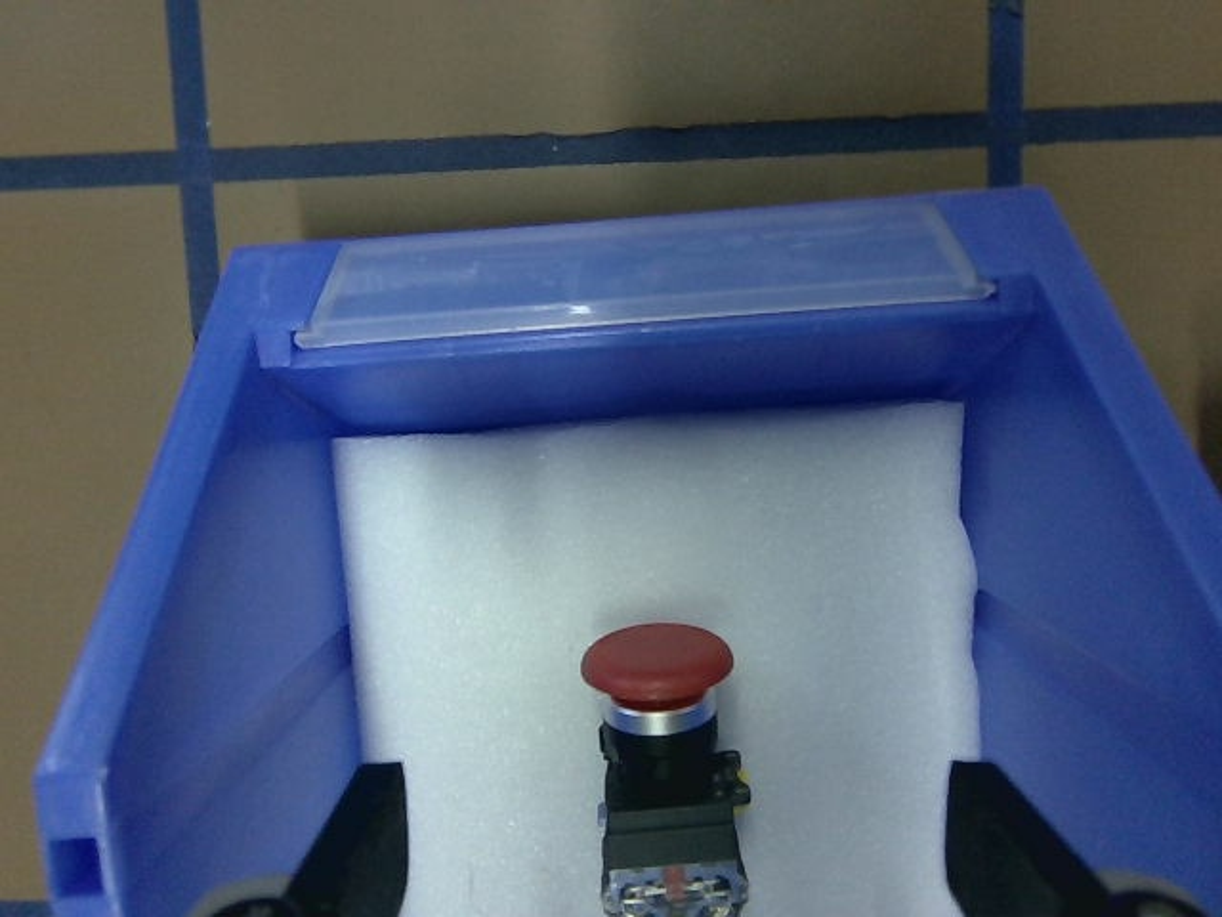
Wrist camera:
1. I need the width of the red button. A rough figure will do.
4cm.
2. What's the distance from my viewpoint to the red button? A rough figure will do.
21cm.
